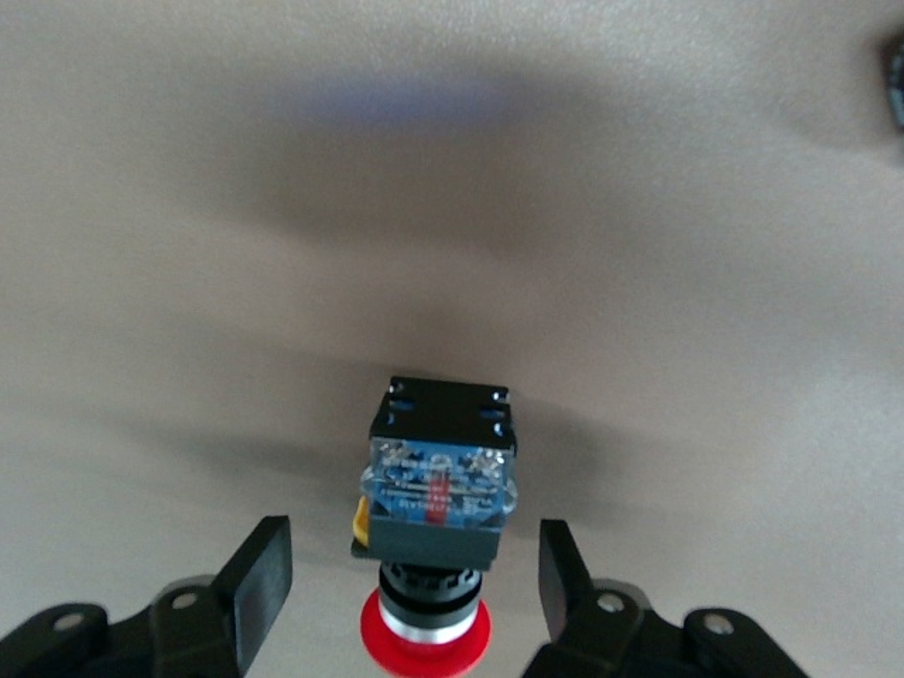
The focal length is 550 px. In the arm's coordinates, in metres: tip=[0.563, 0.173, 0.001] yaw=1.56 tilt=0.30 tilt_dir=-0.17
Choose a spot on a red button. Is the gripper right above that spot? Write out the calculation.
Red button: pixel (431, 488)
Spot straight below the gripper: (419, 540)
Error right in the image ≈ 0.007 m
Error up in the image ≈ 0.037 m
Image right, in the arm's axes = (cos(yaw), sin(yaw)) = (cos(1.56), sin(1.56)) = (0.011, 1.000)
Image up, in the arm's axes = (-sin(yaw), cos(yaw)) = (-1.000, 0.011)
Move = error right × image right + error up × image up = 0.007 × (0.011, 1.000) + 0.037 × (-1.000, 0.011) = (-0.037, 0.007) m
Target = tip + move = (0.563, 0.173) + (-0.037, 0.007) = (0.526, 0.180) m
Length of the move = √((-0.037)² + 0.007²) = 0.038 m
Lined up (within 0.02 m)? 0.038 ≥ 0.02, so no
